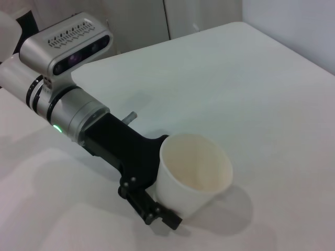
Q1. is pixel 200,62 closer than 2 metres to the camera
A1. Yes

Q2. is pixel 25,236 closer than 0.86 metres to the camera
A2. Yes

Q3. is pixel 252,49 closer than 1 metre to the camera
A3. Yes

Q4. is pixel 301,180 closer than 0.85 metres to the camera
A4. Yes

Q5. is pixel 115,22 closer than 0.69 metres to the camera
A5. No

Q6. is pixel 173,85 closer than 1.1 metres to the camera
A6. Yes

